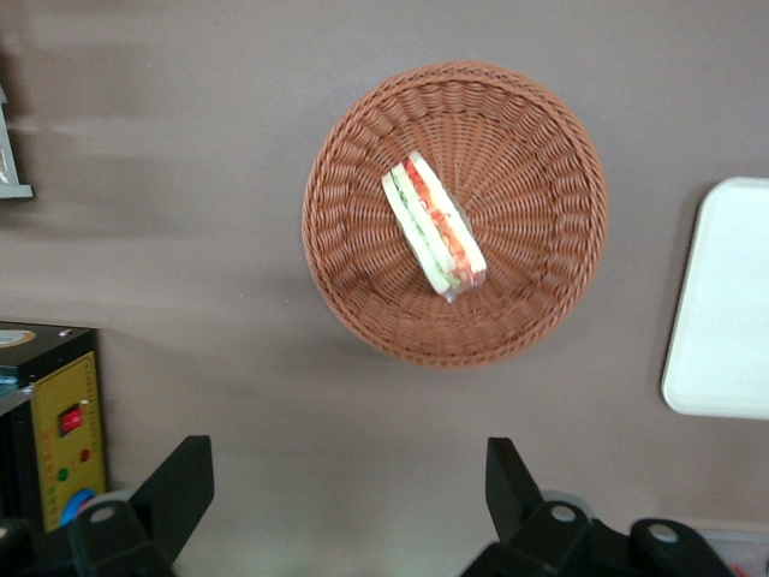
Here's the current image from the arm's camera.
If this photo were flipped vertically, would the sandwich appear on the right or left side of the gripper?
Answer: Right
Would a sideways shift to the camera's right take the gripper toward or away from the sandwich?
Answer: Toward
